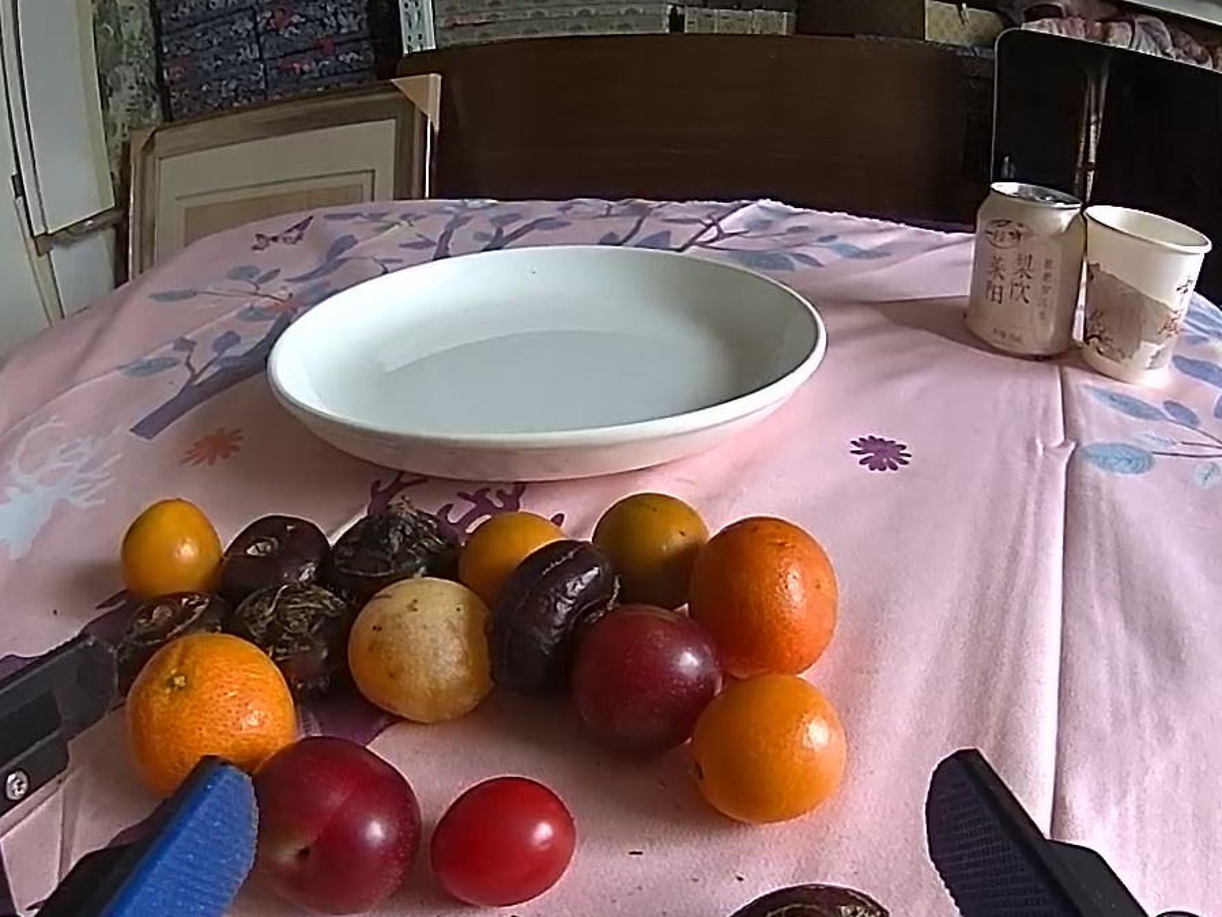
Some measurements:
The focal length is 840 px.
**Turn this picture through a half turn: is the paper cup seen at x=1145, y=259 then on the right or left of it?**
Left.

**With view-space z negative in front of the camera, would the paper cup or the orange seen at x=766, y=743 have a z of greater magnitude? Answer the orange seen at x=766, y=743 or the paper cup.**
The paper cup.

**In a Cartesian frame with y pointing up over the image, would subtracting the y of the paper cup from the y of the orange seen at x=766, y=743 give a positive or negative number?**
Negative.

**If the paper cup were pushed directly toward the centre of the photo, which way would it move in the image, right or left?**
Left.

